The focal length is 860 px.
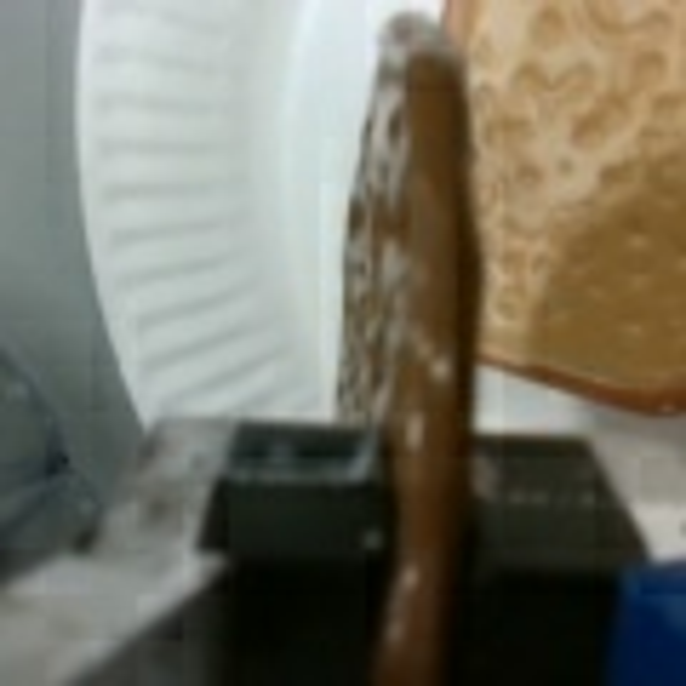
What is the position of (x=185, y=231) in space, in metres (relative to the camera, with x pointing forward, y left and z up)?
(0.180, 0.038, 0.029)

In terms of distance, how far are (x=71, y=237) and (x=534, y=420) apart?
0.420 ft

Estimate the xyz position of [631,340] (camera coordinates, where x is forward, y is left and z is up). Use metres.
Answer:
(0.128, -0.038, 0.004)

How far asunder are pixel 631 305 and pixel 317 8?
8.8 centimetres

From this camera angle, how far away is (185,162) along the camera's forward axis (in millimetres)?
177

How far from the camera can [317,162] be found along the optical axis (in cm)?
17.5

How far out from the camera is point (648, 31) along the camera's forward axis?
4.74 inches

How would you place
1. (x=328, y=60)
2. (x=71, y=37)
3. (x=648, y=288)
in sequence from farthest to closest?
(x=71, y=37) → (x=328, y=60) → (x=648, y=288)

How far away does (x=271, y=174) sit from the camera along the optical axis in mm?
178

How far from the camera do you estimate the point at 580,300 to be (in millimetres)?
131

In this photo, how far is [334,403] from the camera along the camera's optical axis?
7.07 inches

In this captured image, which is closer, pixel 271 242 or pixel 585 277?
pixel 585 277

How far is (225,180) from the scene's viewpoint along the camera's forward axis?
0.179 m

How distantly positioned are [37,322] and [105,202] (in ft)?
0.195

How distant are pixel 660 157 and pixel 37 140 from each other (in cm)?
15.7

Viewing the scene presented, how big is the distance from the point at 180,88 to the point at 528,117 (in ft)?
0.253

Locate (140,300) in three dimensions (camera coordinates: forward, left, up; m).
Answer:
(0.182, 0.048, 0.015)

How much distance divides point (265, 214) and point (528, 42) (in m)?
0.069

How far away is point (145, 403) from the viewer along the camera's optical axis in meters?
0.183

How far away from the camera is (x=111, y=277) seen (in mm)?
182

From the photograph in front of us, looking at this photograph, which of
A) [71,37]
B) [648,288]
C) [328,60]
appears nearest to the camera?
[648,288]

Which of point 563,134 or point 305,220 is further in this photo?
point 305,220

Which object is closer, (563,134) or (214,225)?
(563,134)
